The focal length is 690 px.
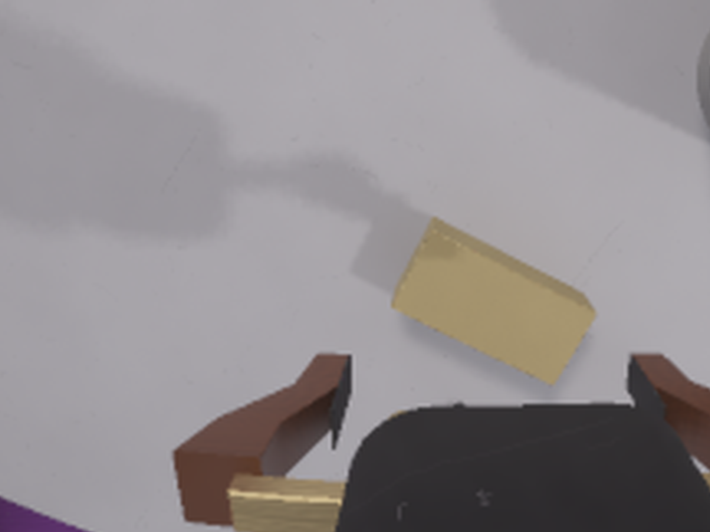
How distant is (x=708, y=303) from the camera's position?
0.763 feet

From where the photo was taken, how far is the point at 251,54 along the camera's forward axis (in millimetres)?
231

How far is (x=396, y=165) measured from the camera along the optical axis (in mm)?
235

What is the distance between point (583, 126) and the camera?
223 millimetres
